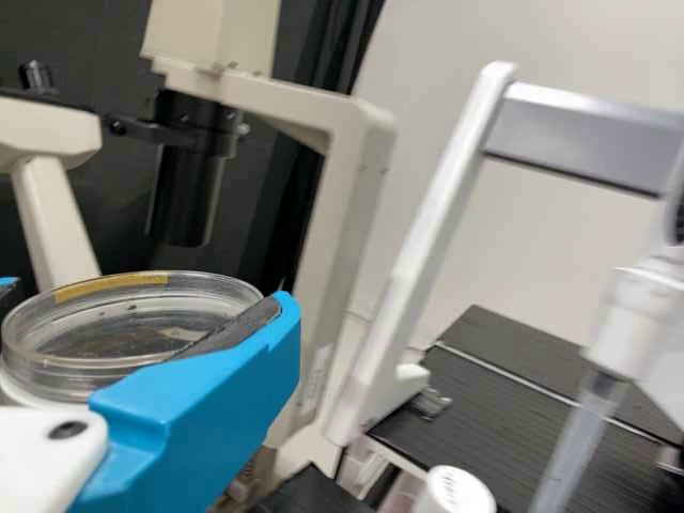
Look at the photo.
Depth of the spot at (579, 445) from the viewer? 26.2cm
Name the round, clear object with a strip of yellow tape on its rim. a petri dish
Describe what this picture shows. A blue and white gripper is at a clear petri dish with yellow tape on its rim, in front of a beige microscope-like instrument, with a white-framed device and a pipette-like tool to the right.
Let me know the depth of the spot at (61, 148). 39.6cm
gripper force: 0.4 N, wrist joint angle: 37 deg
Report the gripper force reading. The gripper force is 0.4 N.
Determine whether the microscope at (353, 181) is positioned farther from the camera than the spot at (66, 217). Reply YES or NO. NO
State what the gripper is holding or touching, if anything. The gripper appears to be holding a clear petri dish.
